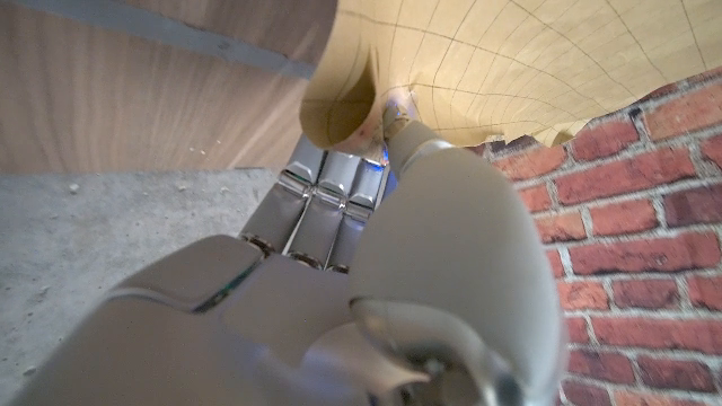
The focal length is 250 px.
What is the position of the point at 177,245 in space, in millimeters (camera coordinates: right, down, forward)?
(-238, 39, 317)

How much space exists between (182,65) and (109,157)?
15.8cm

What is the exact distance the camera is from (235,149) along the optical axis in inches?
12.32

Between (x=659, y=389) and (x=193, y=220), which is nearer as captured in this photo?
(x=193, y=220)

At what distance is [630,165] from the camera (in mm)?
453

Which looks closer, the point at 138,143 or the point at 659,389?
the point at 138,143

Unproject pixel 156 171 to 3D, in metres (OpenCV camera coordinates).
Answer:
(-0.260, -0.046, 0.310)

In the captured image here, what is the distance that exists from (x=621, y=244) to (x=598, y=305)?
0.124 metres

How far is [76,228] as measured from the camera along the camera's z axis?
259 millimetres

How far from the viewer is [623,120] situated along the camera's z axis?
17.74 inches

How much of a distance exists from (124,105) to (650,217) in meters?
0.736

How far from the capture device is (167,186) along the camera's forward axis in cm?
32.1

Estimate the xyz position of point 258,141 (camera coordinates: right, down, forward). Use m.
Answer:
(-0.134, -0.081, 0.313)

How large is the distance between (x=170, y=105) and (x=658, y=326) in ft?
2.576

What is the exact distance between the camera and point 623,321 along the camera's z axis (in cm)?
48.7

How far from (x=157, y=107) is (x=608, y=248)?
2.340 ft

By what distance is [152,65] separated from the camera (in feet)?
0.539

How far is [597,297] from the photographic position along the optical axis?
508mm

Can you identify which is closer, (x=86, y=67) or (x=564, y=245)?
(x=86, y=67)

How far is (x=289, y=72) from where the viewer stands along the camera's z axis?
0.207m

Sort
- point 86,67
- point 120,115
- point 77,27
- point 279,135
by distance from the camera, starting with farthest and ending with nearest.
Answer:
point 279,135 → point 120,115 → point 86,67 → point 77,27

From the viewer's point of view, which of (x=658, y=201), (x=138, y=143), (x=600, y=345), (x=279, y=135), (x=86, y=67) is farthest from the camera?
(x=600, y=345)

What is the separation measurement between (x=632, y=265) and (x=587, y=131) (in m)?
0.247
